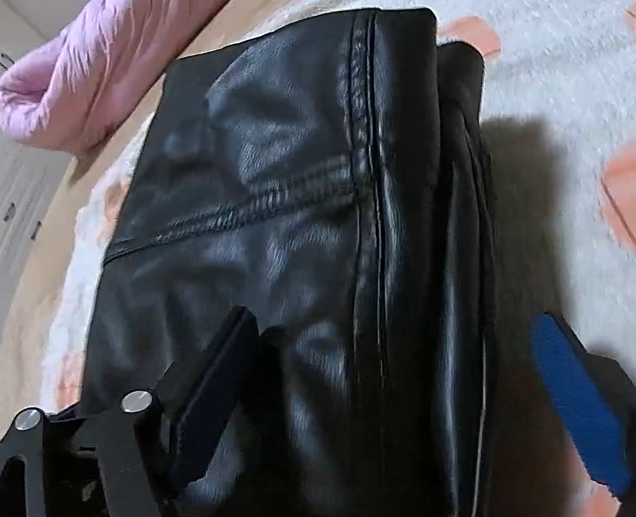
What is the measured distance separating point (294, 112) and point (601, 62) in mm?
158

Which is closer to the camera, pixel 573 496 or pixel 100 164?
pixel 573 496

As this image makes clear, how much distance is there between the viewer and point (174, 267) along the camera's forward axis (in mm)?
163

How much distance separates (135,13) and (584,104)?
3.364 feet

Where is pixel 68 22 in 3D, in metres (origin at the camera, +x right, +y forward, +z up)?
(-1.742, 2.106, 1.432)

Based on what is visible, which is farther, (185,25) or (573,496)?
(185,25)

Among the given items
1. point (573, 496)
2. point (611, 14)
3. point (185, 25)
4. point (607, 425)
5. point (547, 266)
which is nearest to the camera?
point (607, 425)

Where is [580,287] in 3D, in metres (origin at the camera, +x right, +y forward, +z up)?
(0.094, 0.132, -0.013)

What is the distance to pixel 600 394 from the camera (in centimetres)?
7.1

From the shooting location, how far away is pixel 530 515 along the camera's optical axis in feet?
0.356

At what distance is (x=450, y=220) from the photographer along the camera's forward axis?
0.119 metres

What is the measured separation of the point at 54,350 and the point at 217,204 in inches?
21.98

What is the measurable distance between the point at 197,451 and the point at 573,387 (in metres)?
0.087

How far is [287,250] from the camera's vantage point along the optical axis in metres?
0.130

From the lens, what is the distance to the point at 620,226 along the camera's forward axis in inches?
5.05

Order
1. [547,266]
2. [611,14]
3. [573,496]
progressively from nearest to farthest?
[573,496] < [547,266] < [611,14]

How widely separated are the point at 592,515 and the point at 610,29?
233 mm

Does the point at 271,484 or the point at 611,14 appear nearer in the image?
the point at 271,484

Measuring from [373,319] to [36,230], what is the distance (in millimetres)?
2655

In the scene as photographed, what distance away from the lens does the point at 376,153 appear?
4.75 inches

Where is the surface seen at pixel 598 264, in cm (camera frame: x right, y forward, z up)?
(10.1, 13.0, -0.5)

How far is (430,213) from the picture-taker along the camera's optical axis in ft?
0.383

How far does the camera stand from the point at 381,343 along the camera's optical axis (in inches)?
4.19
